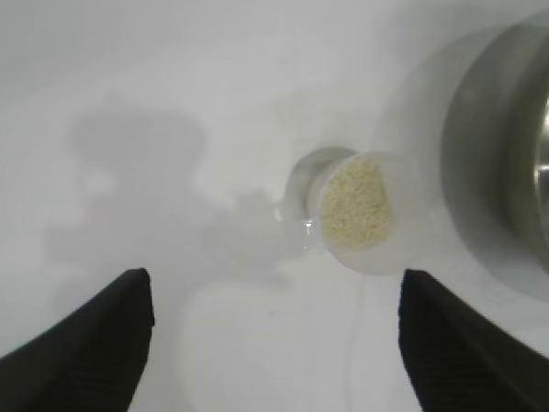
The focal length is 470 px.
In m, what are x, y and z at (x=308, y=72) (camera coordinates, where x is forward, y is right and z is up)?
(0.331, 0.024, 0.094)

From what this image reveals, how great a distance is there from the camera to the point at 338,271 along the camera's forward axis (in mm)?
345

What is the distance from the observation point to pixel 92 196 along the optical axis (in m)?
0.321

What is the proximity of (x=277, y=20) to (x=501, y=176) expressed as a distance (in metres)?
0.190

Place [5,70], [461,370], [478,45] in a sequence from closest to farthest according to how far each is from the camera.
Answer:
1. [461,370]
2. [5,70]
3. [478,45]

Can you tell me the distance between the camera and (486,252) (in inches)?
14.08

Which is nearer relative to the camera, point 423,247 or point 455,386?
point 455,386

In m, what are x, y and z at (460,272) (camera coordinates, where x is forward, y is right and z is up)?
(0.356, 0.139, -0.050)

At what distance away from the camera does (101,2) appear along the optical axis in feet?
1.028

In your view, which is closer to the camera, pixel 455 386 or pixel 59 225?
pixel 455 386

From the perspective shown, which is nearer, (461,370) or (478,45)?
(461,370)

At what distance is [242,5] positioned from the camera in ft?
1.059

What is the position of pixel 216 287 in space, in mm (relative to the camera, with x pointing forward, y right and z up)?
(336, -41, -57)

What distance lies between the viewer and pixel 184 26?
0.320 meters

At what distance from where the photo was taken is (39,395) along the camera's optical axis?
69mm

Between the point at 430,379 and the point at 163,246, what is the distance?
250mm

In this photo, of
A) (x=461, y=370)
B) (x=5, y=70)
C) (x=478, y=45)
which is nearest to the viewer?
(x=461, y=370)

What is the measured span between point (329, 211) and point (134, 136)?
141 millimetres

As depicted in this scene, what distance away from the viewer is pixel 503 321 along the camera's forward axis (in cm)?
36.3

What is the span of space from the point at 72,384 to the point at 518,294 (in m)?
0.359

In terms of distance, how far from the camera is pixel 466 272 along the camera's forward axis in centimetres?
35.7

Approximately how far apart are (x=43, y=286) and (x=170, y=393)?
4.45 inches

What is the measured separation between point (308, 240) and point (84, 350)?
263 mm
